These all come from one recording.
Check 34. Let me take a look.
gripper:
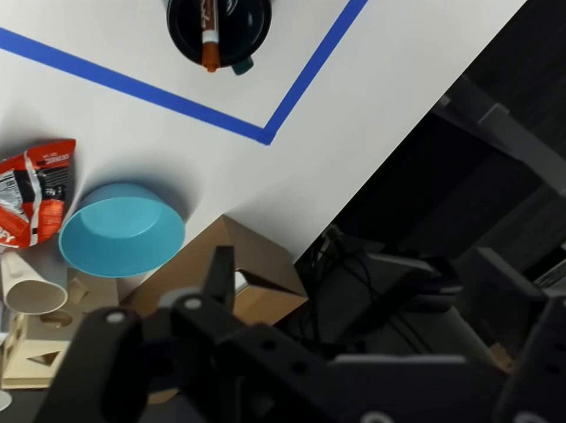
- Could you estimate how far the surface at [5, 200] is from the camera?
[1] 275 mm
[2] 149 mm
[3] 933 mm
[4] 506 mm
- 4
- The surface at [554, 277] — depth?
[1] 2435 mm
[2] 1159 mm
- 1
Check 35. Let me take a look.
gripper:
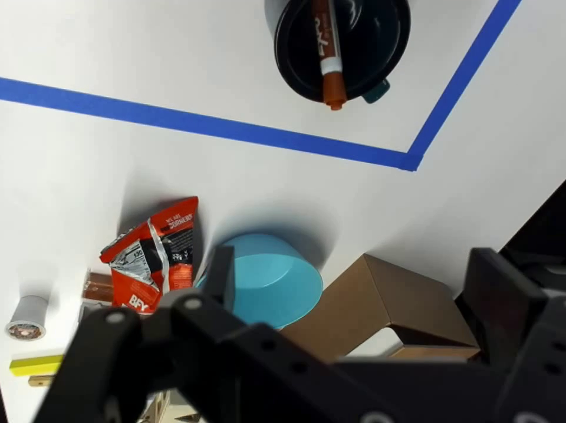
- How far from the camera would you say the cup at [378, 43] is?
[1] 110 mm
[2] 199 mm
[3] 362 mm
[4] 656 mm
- 3
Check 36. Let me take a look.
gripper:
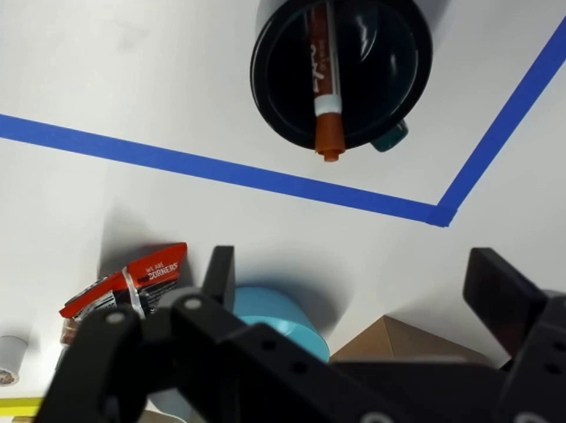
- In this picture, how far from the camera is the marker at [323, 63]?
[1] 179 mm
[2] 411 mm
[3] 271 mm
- 3
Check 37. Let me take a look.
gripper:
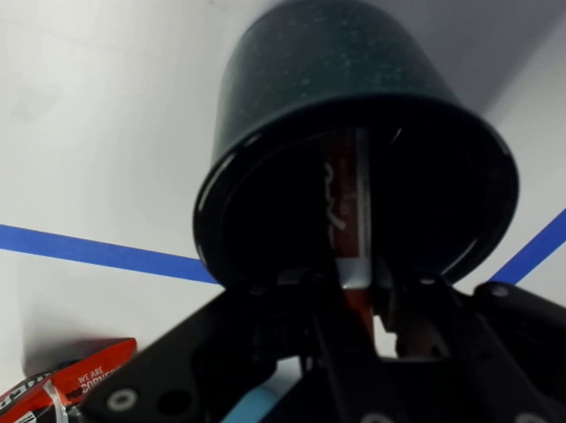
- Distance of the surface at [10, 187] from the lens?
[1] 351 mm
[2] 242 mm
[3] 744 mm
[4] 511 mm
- 2
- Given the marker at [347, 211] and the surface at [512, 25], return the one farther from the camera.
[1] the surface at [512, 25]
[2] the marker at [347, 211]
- 1
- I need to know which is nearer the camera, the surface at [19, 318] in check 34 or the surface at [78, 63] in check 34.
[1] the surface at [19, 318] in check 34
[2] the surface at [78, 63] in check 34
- 2
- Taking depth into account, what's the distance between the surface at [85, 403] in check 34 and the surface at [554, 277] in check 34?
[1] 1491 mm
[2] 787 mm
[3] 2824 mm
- 3
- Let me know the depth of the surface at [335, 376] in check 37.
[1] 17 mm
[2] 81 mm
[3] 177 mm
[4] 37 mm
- 2
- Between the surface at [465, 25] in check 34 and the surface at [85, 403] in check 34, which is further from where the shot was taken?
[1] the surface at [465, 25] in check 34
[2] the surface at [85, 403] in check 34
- 1
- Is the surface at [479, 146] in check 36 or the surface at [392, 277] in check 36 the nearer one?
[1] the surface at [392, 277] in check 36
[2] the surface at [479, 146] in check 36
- 2
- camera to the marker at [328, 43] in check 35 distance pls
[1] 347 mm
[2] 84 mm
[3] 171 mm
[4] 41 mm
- 1
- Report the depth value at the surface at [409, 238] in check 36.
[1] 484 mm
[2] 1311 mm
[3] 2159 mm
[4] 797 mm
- 1
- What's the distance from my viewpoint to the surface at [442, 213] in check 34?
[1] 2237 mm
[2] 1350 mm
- 2
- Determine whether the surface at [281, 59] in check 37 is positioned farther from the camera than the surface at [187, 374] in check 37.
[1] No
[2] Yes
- 2
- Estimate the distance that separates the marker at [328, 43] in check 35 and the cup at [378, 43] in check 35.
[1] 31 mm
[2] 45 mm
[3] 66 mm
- 2
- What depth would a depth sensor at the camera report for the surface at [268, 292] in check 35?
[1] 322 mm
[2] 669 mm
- 2
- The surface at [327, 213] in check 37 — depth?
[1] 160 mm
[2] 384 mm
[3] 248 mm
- 1
